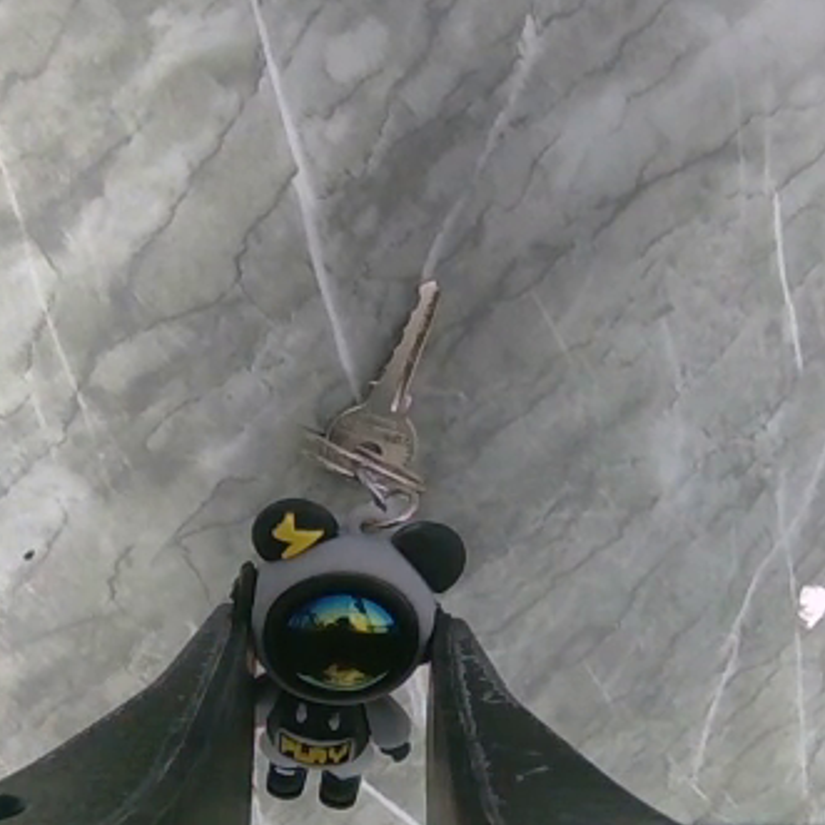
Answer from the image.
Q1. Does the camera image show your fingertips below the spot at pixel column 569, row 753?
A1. No.

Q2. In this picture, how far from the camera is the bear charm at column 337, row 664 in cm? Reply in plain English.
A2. The depth is 13.3 centimeters.

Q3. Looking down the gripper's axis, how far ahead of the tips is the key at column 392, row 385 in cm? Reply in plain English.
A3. 3.6 centimeters along the approach axis.

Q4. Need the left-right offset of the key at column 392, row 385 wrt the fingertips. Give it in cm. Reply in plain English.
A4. 0.5 centimeters right, more or less.

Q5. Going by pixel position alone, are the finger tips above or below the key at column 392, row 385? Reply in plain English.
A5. In the image, the finger tips are below the key at column 392, row 385.

